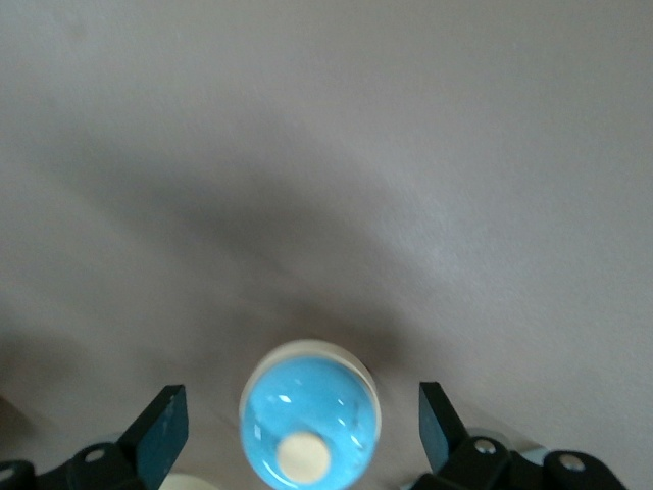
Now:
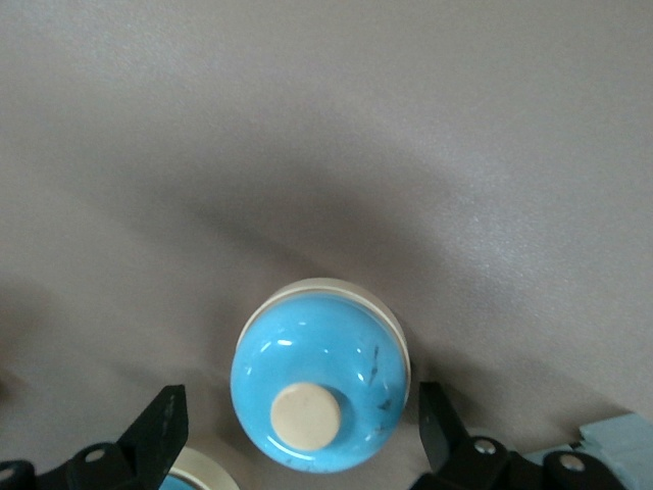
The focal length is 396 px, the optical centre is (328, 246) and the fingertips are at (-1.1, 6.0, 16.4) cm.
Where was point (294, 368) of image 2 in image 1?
[292, 418]
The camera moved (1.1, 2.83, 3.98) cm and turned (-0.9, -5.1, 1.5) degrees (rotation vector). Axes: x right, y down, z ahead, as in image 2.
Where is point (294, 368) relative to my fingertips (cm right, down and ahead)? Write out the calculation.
In image 1: (292, 418)
Lens distortion: small
Without the rotation = (292, 418) rotated by (0.9, 5.1, -1.5) degrees = (332, 410)
Parallax in y = 410 - 368 = 42 px
Pixels from centre = 410 - 246 = 164 px
Depth = (focal length × move down - pixels from centre × move ahead) / parallax = (396 × 2.83 - 164 × 3.98) / 42 = (1120.68 - 652.72) / 42 = 467.96 / 42 = 11.1 cm
Right of the camera = (x - centre x) × depth / focal length = (294 - 328) × 11.1 / 396 = -1.0 cm
Down from the camera = (y - centre y) × depth / focal length = (368 - 246) × 11.1 / 396 = 3.4 cm
From the fingertips = (right, down, depth) - fingertips = (-1.0, 3.4, 11.1) - (-1.1, 6.0, 16.4) = (0.1, -2.6, -5.3) cm
Between the fingers? no
